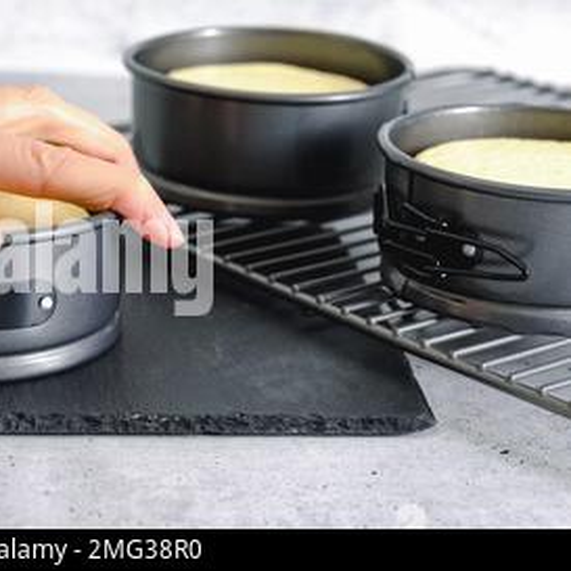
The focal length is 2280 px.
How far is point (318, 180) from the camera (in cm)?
81.0
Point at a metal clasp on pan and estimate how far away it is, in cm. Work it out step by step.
Location: (440, 245)
Opposite edges: (375, 220), (528, 277)
Apparent span = √((528 − 375)² + (277 − 220)²) = 163 px
True span ≈ 5.1 cm
Distance from the camera = focal length × true span ÷ apparent span = 2280 × 5.1 ÷ 163 = 71.3 cm
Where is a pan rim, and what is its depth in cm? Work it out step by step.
Location: (258, 95)
Opposite edges: (124, 59), (415, 76)
Apparent span = √((415 − 124)² + (76 − 59)²) = 291 px
True span ≈ 10.9 cm
Distance from the camera = focal length × true span ÷ apparent span = 2280 × 10.9 ÷ 291 = 85.4 cm
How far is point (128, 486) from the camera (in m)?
0.667
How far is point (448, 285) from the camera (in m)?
0.724
